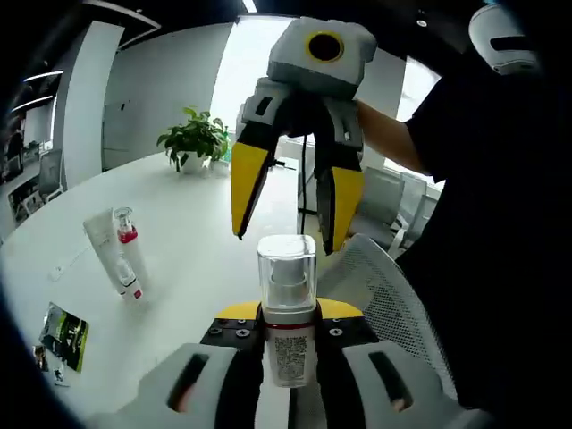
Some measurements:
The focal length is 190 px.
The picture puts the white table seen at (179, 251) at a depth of 40.4 cm.
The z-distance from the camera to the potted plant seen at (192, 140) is 81.0 cm.
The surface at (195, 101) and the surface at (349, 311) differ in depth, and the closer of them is the surface at (349, 311).
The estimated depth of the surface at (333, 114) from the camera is 12.4 cm.
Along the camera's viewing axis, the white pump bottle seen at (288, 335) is 8.5 cm out.
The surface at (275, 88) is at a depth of 12.5 cm.
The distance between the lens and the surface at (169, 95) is 188.4 cm.
